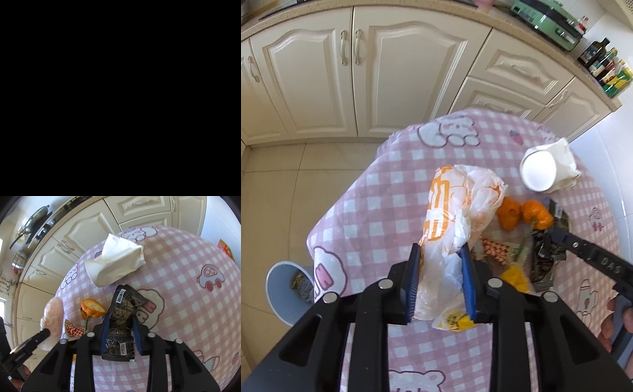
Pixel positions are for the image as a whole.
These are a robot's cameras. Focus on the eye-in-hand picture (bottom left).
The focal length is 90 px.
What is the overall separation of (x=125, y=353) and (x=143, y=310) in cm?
7.0

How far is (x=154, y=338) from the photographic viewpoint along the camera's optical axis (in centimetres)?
7.0

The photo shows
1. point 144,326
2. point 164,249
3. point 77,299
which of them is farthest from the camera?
point 77,299

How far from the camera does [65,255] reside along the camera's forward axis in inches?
24.32

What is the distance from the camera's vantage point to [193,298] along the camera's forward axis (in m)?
0.11

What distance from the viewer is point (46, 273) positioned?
28.18 inches

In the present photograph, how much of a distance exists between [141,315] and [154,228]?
0.613 feet

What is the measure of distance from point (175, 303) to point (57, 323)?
21.2 cm

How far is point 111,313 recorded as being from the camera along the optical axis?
12.1 cm

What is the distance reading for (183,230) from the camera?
0.52m

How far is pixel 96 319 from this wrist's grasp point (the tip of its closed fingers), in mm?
52

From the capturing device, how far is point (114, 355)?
11.9cm

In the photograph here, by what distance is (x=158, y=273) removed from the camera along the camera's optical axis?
0.14 m

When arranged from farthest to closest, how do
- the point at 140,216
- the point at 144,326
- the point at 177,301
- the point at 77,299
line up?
the point at 140,216 > the point at 77,299 > the point at 177,301 > the point at 144,326

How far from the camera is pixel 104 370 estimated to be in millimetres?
124

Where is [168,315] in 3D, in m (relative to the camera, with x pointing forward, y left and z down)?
(0.116, -0.068, 0.031)

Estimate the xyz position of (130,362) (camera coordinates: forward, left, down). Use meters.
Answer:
(0.115, -0.016, 0.108)

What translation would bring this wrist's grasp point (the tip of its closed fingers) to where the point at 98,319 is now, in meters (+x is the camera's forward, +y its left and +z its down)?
(0.026, 0.039, 0.008)

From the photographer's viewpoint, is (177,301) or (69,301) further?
(69,301)

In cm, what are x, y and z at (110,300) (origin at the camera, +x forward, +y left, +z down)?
(15.6, 1.6, 1.1)

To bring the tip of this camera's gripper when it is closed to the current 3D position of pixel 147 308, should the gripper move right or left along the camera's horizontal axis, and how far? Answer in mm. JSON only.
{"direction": "right", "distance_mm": 38}

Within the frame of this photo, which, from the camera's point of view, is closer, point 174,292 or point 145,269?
point 174,292

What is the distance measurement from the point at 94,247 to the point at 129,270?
135mm

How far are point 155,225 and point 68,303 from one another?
2.369ft

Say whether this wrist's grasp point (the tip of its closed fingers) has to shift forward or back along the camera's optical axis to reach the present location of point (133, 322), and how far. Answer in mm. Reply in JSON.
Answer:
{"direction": "back", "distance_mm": 19}

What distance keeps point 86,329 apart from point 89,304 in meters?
0.06

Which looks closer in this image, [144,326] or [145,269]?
[144,326]
